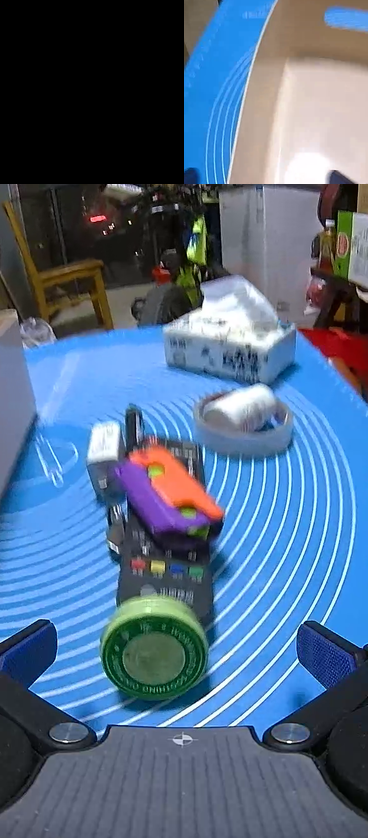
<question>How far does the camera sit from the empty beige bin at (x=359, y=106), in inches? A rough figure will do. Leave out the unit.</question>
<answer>12</answer>
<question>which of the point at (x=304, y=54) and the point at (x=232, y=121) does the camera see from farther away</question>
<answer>point at (x=304, y=54)</answer>
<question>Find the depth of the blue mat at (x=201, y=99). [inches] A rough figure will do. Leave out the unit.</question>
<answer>12</answer>
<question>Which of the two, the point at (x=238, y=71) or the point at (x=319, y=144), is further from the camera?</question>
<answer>point at (x=238, y=71)</answer>
